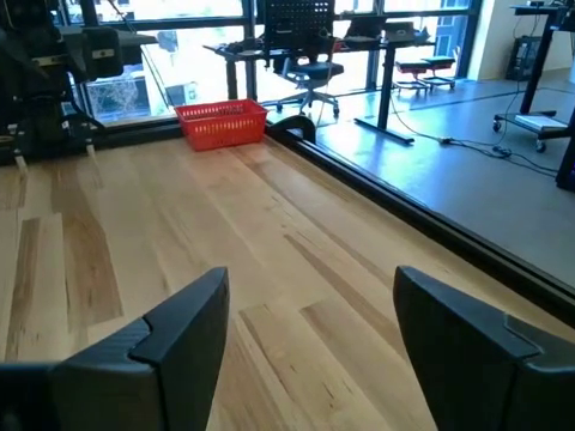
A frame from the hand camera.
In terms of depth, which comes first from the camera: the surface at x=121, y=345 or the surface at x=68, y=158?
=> surface at x=121, y=345
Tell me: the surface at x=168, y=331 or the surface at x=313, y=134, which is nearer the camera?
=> surface at x=168, y=331
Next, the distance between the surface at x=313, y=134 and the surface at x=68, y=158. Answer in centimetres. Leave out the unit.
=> 43.3
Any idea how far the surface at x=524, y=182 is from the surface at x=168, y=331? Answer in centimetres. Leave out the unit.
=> 308.4
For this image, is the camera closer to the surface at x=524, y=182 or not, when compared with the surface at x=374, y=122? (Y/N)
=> Y
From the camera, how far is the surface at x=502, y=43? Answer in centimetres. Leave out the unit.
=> 479.4
